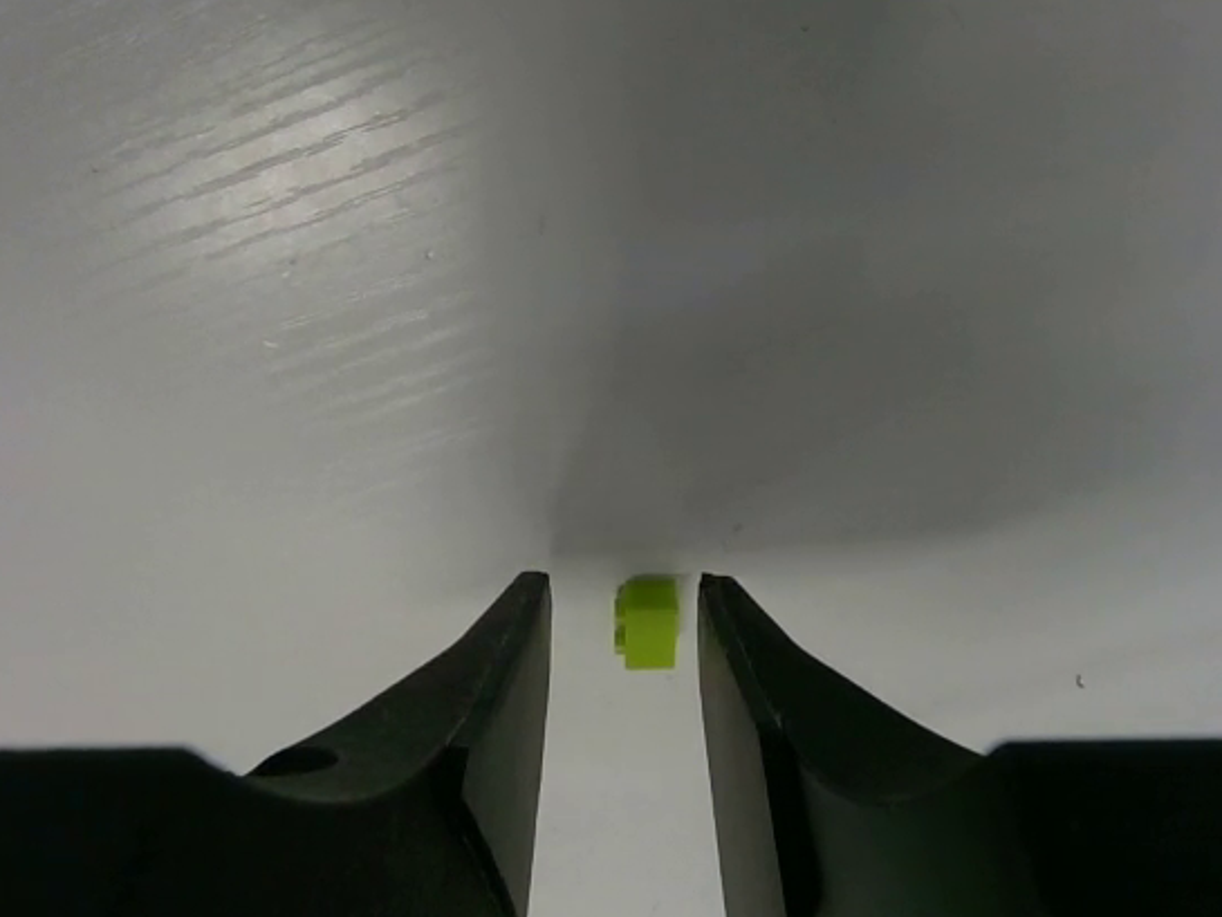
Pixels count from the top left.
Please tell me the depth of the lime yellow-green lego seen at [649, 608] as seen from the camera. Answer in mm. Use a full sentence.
Seen from the camera, the lime yellow-green lego seen at [649, 608] lies at a depth of 163 millimeters.

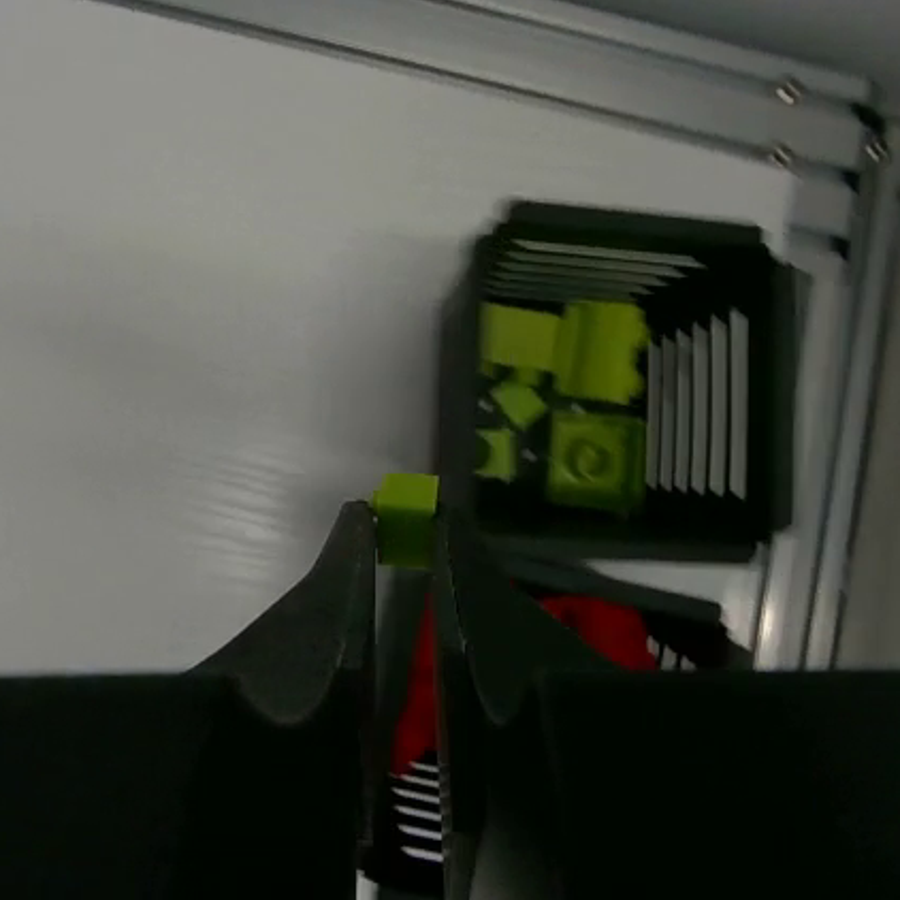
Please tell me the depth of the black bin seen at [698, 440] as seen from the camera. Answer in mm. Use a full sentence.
Seen from the camera, the black bin seen at [698, 440] lies at a depth of 248 millimeters.

